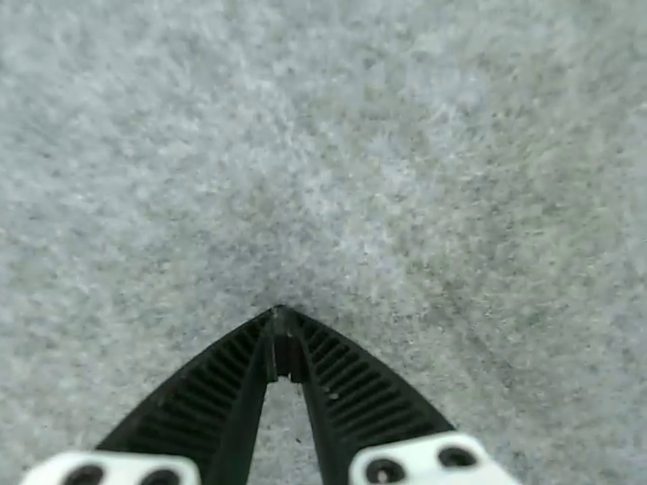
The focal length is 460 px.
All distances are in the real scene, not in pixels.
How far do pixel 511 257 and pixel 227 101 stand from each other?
0.076 metres

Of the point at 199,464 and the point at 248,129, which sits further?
the point at 248,129

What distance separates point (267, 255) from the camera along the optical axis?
4.41 inches

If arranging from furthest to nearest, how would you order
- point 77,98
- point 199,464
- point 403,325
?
point 403,325, point 77,98, point 199,464

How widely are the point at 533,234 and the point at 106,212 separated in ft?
0.331

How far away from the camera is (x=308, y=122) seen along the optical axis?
3.94 inches

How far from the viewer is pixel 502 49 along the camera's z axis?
3.75 inches

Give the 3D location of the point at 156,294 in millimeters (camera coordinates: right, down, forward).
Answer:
(-39, 14, 116)

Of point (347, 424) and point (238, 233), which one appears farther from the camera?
point (238, 233)

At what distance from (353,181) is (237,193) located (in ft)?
0.088

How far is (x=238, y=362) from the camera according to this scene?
0.333 ft

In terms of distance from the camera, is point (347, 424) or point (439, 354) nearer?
point (347, 424)

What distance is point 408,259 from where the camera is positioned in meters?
0.113

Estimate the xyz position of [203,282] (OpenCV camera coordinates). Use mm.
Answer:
(-27, 11, 115)

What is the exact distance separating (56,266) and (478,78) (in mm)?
106

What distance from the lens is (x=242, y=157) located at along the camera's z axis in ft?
0.337

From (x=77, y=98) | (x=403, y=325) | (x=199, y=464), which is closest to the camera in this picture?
(x=199, y=464)

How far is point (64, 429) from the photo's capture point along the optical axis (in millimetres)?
132

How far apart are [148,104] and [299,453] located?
0.344 ft

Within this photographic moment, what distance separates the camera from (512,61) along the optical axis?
96 mm

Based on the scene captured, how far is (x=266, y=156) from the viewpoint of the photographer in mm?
103

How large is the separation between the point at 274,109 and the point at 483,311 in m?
0.073

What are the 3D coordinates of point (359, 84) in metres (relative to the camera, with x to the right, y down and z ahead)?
(0.010, -0.032, 0.097)
